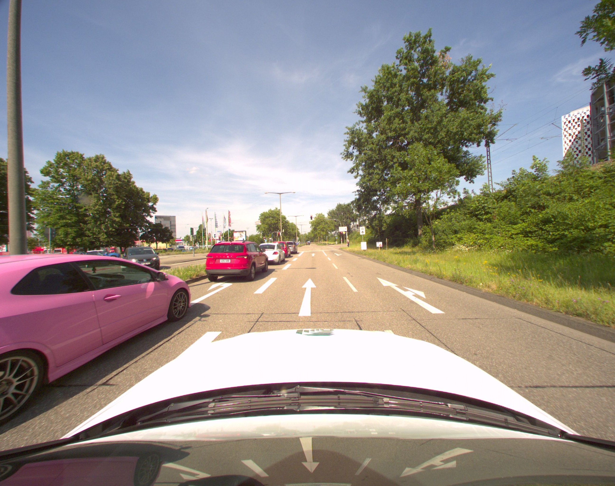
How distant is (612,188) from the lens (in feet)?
34.5

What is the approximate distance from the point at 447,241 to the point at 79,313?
71.8 ft

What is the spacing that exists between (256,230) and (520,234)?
72910 millimetres

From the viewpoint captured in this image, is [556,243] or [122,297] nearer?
[122,297]

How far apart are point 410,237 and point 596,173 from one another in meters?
18.0

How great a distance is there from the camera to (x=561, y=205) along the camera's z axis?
1119 cm

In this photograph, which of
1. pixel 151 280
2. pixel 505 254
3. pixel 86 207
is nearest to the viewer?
pixel 151 280

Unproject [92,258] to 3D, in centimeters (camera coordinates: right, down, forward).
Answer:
(-295, 22, 310)

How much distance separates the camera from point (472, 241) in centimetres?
1535

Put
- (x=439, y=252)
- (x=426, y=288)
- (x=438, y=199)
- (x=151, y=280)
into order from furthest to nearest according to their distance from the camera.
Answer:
(x=439, y=252)
(x=438, y=199)
(x=426, y=288)
(x=151, y=280)

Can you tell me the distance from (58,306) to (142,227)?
73919 mm

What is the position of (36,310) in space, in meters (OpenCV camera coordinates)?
(-2.69, 0.66, 2.25)

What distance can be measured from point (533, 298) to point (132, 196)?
7018 centimetres

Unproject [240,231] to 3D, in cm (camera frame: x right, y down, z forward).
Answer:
(-2024, -288, 6544)

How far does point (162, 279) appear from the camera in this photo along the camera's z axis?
395 centimetres

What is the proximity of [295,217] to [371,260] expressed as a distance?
198 feet

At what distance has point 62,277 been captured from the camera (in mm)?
2731

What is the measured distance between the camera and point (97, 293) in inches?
114

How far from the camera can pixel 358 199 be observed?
98.7ft

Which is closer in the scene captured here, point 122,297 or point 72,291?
point 72,291

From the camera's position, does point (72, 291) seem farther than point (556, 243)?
No

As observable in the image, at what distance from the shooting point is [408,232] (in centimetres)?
3151

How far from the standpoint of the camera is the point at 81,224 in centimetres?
4691
